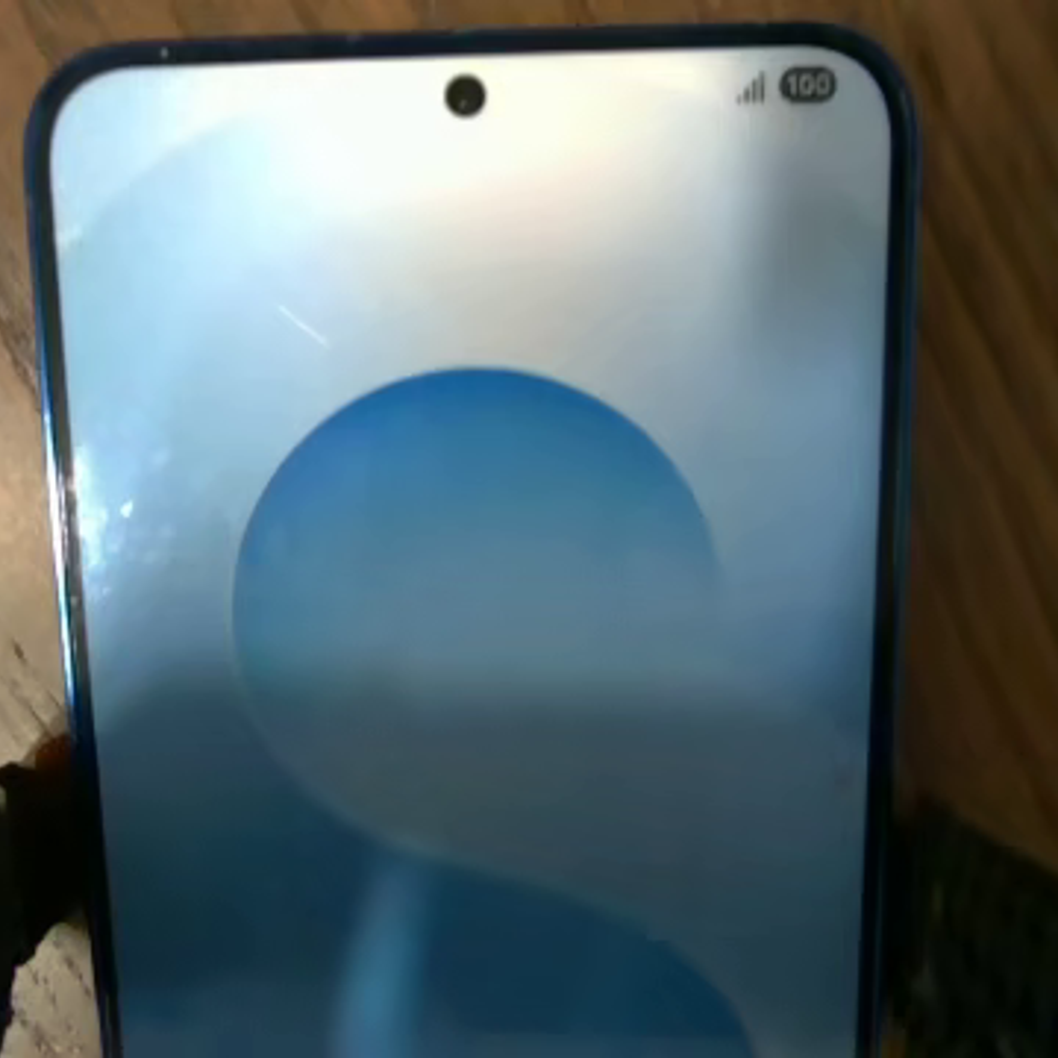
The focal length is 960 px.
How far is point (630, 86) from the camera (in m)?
0.078
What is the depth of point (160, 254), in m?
0.081
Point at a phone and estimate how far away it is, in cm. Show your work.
Position in the image: (474, 277)
Edges: (57, 545), (900, 539)
Size in pixels = sqrt((900 - 57)^2 + (545 - 539)^2) = 843 px
Real size ≈ 7.5 cm
Depth = focal length * real size / size in pixels = 960 * 7.5 / 843 = 8.5 cm
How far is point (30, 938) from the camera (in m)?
0.099
